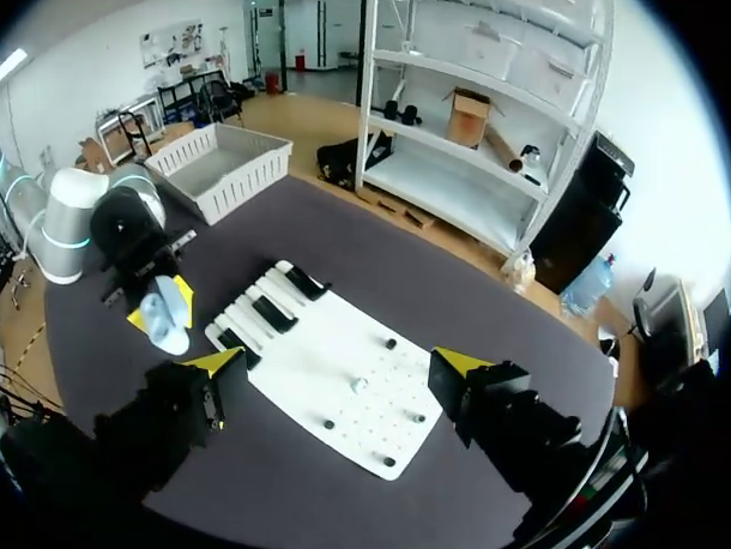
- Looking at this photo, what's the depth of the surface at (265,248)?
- approx. 15.0 inches
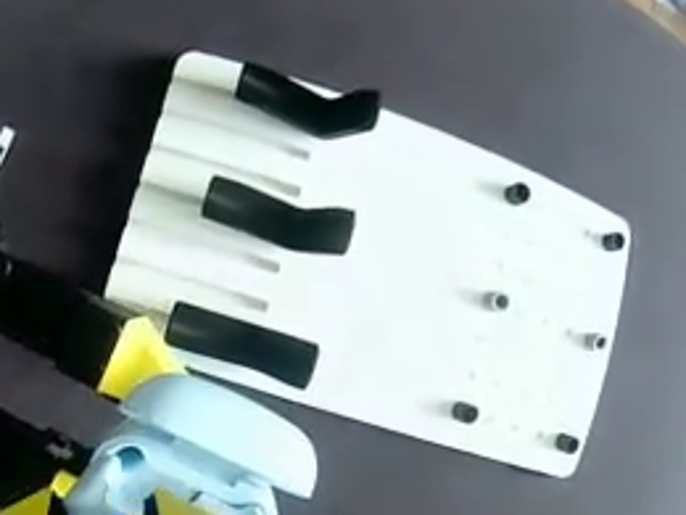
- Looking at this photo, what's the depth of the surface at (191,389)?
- approx. 4.4 inches
